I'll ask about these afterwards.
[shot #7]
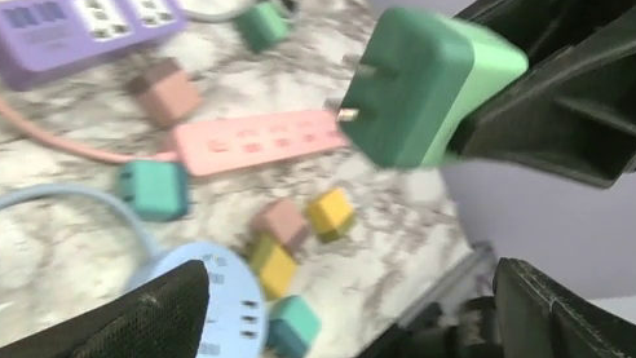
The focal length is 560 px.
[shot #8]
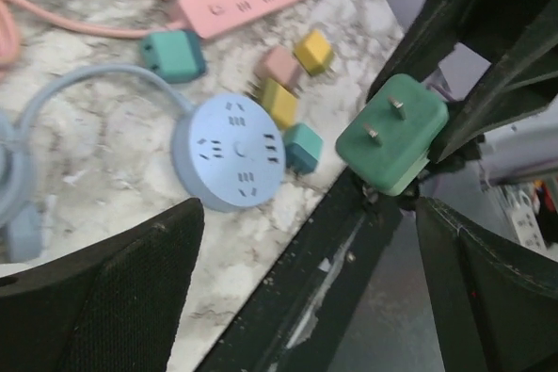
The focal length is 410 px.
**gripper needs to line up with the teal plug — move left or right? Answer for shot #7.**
Right

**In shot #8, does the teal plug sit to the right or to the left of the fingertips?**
Right

